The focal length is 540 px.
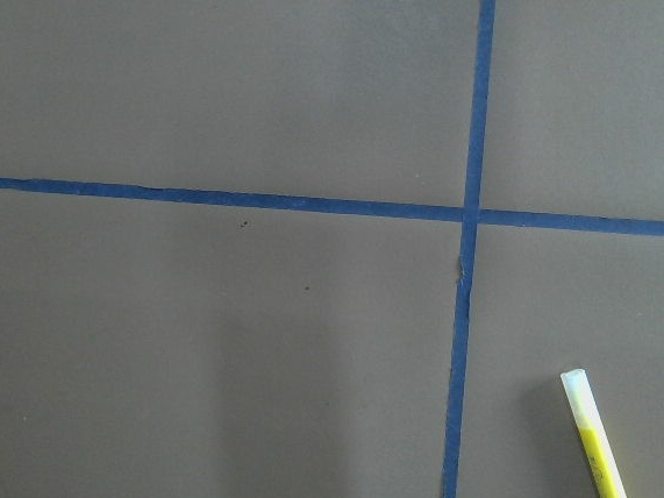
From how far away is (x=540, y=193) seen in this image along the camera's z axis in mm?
371

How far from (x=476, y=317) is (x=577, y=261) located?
7.8 centimetres

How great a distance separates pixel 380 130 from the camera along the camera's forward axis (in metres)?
0.380

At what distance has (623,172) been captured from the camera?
367mm

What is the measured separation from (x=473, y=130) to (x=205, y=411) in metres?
0.276

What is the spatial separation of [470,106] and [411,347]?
0.173 m

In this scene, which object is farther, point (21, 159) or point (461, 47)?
point (21, 159)

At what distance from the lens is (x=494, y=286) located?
1.226 ft

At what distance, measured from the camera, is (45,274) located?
0.400 metres

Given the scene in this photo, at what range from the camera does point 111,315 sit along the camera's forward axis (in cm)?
39.6

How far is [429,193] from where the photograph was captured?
1.237 ft

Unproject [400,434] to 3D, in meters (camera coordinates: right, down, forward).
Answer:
(0.048, 0.130, 0.379)

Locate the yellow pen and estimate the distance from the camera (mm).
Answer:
(599,450), 358 mm

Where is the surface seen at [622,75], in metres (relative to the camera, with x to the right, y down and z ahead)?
(0.197, -0.118, 0.366)

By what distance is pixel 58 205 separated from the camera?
15.71 inches

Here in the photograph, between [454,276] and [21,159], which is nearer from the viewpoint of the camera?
[454,276]

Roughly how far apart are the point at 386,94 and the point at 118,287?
0.790 feet

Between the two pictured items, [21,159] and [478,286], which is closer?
[478,286]
